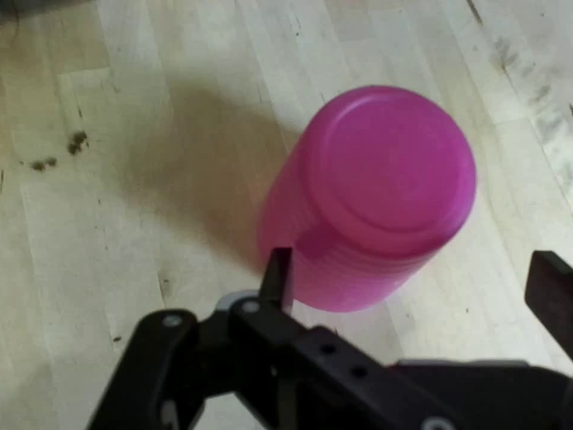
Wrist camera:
Depth of the pink cup at column 388, row 167 from the viewer? No need to be exact.

14 cm

Need the farther of pixel column 135, row 286 and pixel column 140, row 337 from the camera.

Pixel column 135, row 286

Estimate how far from the lens the pale wooden counter at column 30, row 257 is. No need to be exact.

19 cm

Pick the nearer of pixel column 213, row 225 and pixel column 156, row 394.

Pixel column 156, row 394

What's the range from the camera to pixel column 446, row 249? No need to be exact.

21 cm

